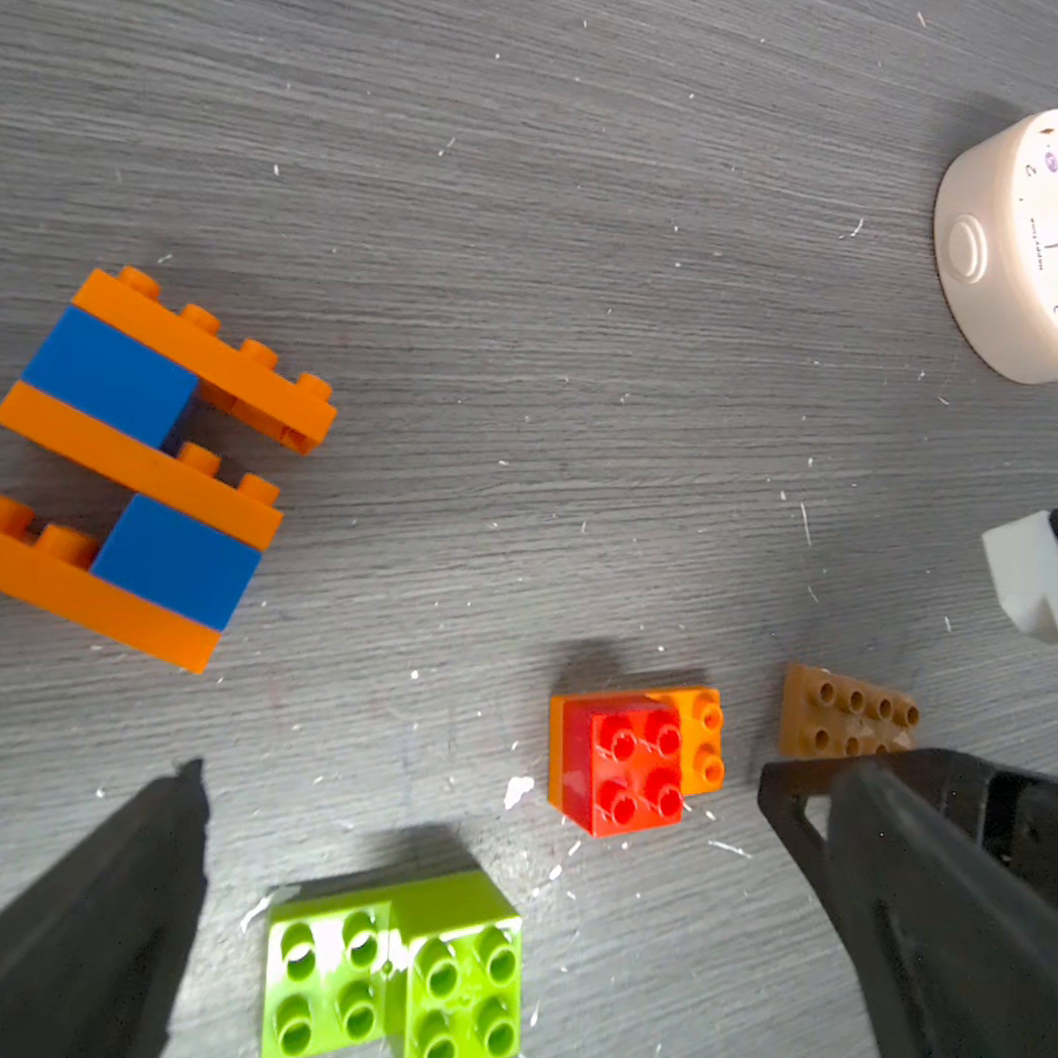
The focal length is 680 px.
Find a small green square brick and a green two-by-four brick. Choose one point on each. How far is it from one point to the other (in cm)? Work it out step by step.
Small green square brick: at (332, 938), depth ~ 17.9 cm
Green two-by-four brick: at (399, 958), depth ~ 17.5 cm
Offset in the image plane ~ 1.9 cm
Depth offset = 17.9 - 17.5 = 0.4 cm
Straight-line distance = sqrt(offset in the image plane**2 + depth offset**2) = sqrt(1.9**2 + 0.4**2) = 1.9 cm
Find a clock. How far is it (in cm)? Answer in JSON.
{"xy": [1044, 228], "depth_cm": 33.8}
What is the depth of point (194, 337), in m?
0.165
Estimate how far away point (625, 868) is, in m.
0.228
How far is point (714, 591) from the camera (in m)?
0.259
